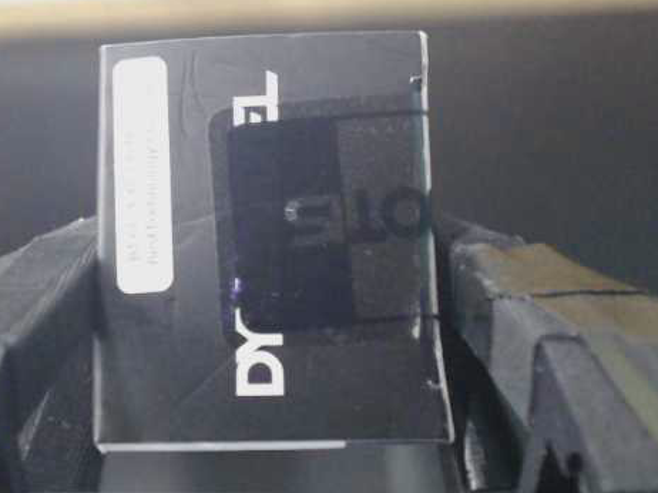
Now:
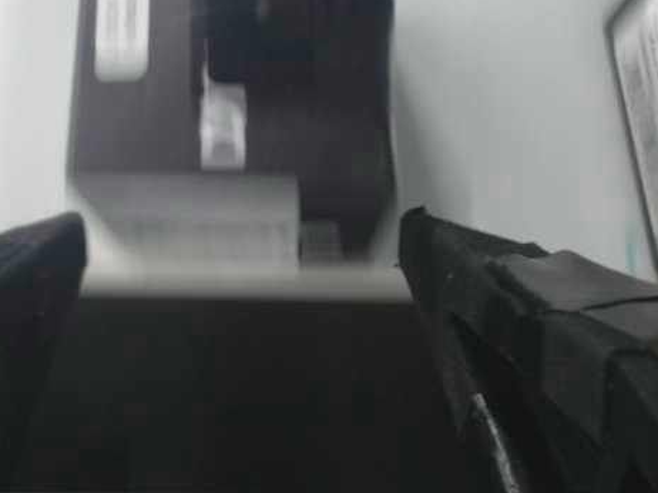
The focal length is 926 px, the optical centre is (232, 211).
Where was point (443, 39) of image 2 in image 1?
out of view
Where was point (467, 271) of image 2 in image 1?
on the gripper
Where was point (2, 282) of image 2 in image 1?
on the gripper
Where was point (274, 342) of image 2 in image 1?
hidden
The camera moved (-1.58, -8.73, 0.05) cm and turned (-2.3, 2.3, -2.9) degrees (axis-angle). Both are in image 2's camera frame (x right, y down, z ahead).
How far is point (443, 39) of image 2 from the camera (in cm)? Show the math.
Same point in image 1: out of view, so can't triangulate
Estimated depth: about 26.5 cm
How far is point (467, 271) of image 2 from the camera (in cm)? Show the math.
Same point in image 1: it moves with the camera, so can't triangulate
Estimated depth: about 12.4 cm
